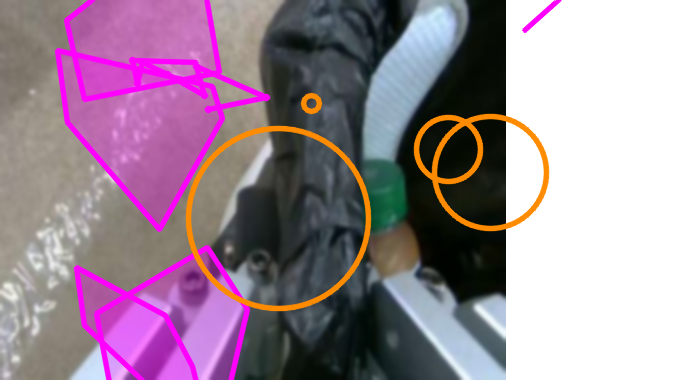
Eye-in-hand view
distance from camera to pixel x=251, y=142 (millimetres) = 451
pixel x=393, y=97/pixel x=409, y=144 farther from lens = pixel x=409, y=144
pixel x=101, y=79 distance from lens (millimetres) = 405
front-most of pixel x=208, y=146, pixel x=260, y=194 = pixel x=260, y=194
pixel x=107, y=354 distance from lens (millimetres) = 73
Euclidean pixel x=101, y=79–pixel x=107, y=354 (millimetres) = 386
